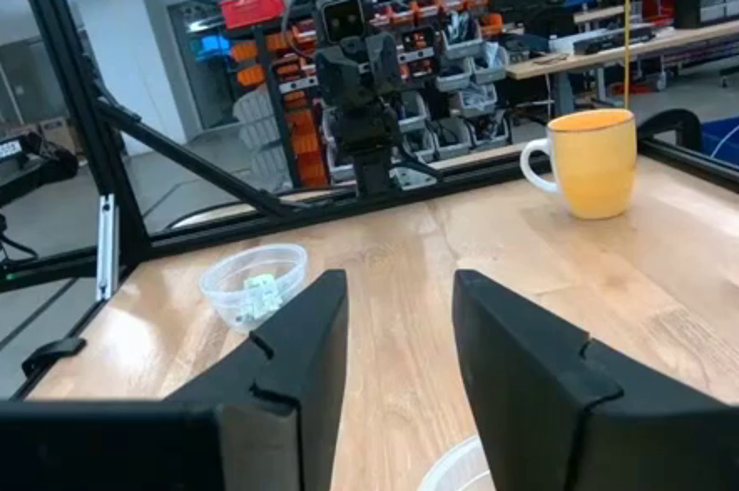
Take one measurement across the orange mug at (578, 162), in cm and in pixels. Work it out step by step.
True size ≈ 11.0 cm
Endpoints: (578, 114), (578, 216)
Size in pixels = 216 - 114 = 102 px
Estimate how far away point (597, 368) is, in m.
0.066
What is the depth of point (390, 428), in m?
0.344
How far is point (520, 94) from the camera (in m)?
2.573
